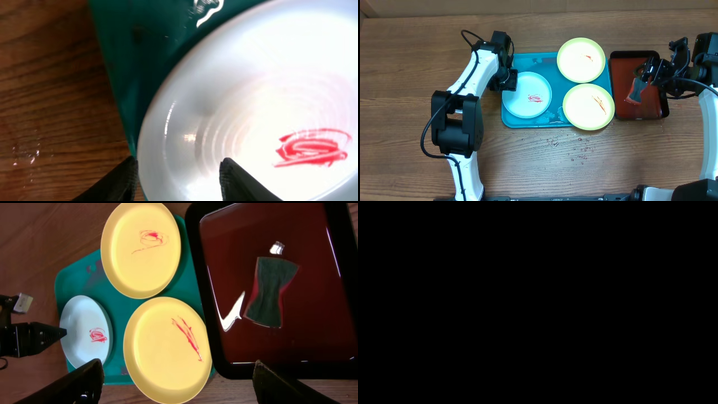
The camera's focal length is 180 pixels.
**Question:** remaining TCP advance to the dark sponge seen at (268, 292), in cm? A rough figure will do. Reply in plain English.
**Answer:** The dark sponge seen at (268, 292): 16 centimetres.

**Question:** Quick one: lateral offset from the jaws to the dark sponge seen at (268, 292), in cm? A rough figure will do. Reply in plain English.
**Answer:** Should be 12 centimetres right.

